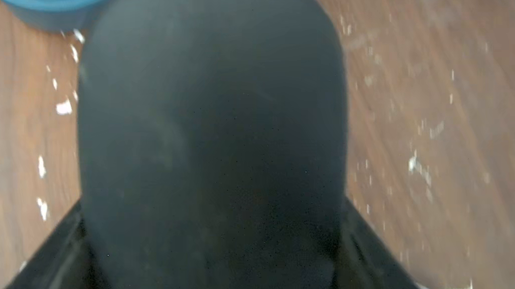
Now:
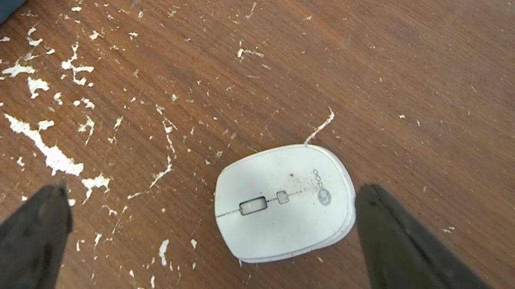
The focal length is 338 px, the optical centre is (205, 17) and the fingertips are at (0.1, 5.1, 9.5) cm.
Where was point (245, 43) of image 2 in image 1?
[419, 157]
